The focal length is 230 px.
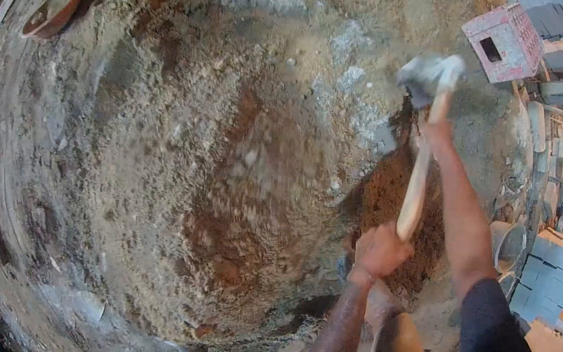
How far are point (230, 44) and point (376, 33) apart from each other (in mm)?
499

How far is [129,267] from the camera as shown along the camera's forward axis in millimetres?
426

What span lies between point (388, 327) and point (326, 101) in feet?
2.156

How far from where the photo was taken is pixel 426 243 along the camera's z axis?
887mm

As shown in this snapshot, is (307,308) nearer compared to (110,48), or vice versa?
(110,48)

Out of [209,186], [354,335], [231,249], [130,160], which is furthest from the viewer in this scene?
[130,160]

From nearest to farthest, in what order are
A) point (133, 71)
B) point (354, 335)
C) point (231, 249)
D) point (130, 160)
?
point (354, 335) → point (231, 249) → point (130, 160) → point (133, 71)

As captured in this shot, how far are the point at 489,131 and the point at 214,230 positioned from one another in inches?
48.59

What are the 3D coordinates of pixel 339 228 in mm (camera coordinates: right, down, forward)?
(167, 152, 631)

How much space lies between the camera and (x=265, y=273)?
0.437m

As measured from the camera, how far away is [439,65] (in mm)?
530

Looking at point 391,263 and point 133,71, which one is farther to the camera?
point 133,71

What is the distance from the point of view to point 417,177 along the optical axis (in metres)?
0.384

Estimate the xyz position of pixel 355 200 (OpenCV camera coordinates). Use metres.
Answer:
(0.220, 0.074, 0.652)

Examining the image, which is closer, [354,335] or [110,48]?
[354,335]

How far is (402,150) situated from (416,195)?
0.502 m

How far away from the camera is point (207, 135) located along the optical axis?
1.591ft

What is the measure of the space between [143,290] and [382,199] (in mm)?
835

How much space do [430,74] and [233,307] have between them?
2.765ft

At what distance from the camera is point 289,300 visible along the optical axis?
57.5 cm

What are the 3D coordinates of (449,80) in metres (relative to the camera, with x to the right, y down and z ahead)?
(0.442, -0.261, 0.446)

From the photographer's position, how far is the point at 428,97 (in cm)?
66.5

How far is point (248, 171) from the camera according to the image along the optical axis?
49.6 cm
